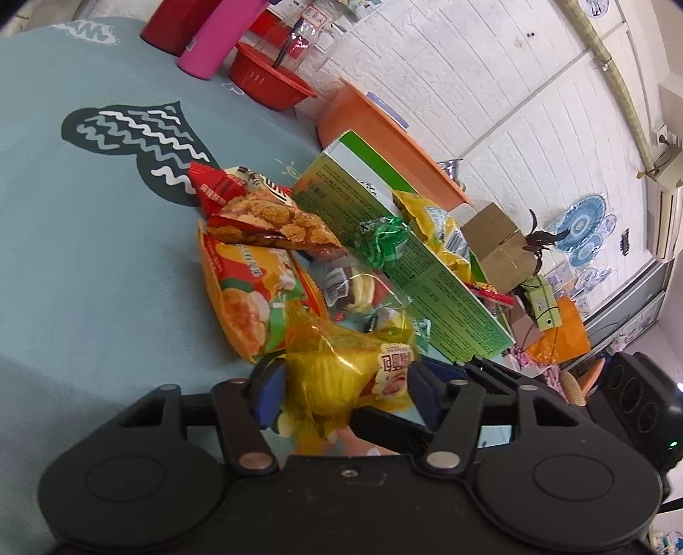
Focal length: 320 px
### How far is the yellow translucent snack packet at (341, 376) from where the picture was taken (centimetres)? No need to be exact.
Its depth is about 13 centimetres.

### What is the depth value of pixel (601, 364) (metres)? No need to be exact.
Looks like 2.10 metres.

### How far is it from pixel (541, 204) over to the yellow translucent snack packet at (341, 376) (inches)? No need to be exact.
Straight line: 43 inches.

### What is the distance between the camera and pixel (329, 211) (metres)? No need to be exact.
0.25 metres from the camera.

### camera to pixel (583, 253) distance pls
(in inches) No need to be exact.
It's about 47 inches away.

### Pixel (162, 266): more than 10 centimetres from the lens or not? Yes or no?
yes

